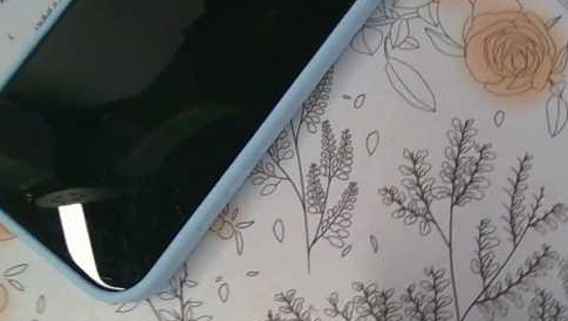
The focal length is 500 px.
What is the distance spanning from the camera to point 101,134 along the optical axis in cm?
14.8

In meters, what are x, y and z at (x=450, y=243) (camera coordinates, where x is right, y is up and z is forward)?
(0.047, -0.023, 0.136)

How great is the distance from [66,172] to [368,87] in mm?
90

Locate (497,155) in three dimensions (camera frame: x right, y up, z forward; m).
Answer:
(0.061, 0.002, 0.140)

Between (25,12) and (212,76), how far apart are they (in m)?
0.07

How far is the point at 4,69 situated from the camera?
0.17m

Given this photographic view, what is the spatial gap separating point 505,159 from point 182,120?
0.09 m

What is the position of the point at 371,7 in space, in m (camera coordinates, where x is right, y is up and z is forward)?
(0.026, 0.044, 0.148)

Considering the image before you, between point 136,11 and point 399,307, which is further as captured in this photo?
point 136,11

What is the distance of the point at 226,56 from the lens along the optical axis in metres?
0.15

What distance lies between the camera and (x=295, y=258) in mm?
142

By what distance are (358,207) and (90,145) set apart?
0.257 feet

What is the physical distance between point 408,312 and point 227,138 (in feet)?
0.23

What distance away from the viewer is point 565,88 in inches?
5.56

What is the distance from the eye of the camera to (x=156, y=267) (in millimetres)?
136

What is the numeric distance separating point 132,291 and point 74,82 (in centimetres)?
6.3

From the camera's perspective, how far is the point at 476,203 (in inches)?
5.43

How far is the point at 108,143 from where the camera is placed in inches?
5.80

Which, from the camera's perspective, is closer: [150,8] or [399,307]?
[399,307]

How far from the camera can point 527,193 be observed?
13.6cm
